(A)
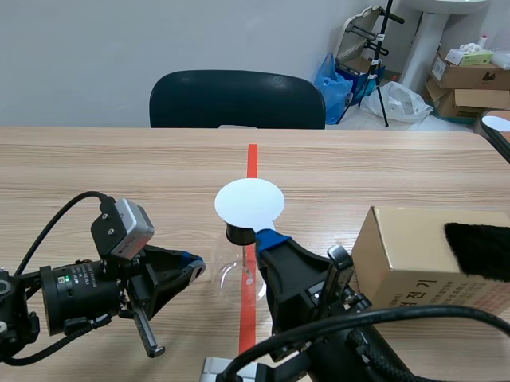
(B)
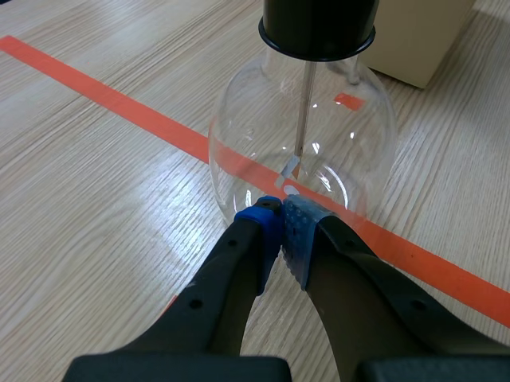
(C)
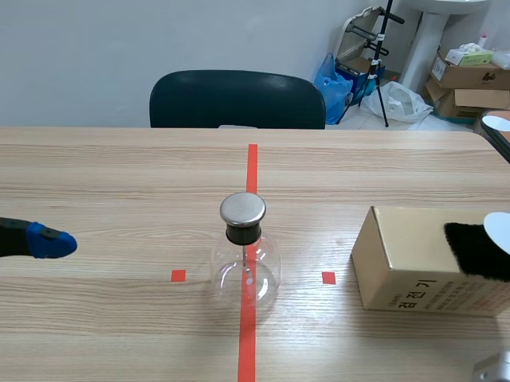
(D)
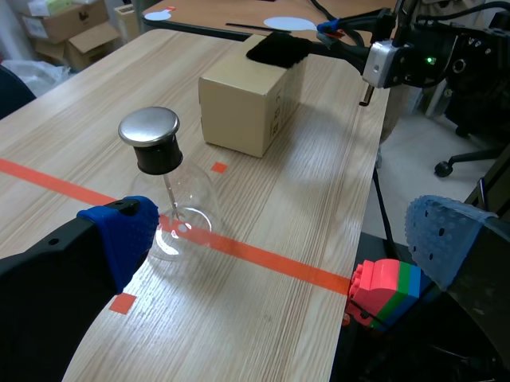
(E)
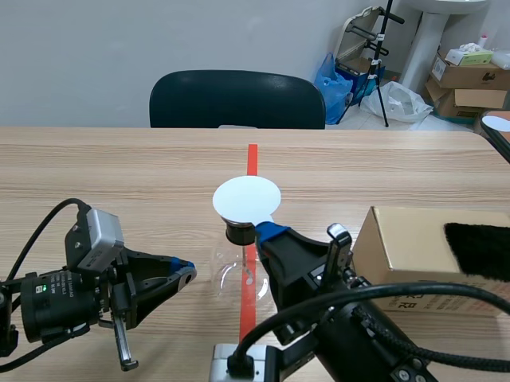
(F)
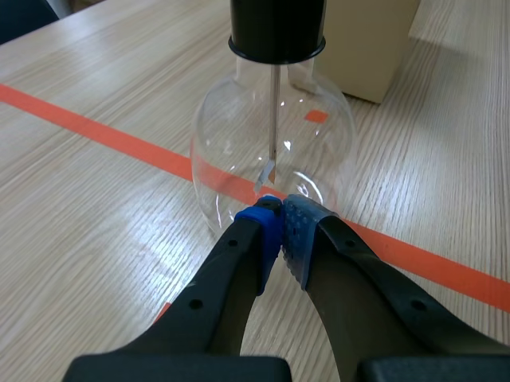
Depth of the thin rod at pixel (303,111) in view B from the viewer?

The depth is 115mm.

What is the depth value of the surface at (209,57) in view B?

Maybe 289mm.

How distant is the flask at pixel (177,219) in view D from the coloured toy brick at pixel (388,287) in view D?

About 208mm.

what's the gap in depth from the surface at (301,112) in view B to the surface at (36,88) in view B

Depth difference is 149mm.

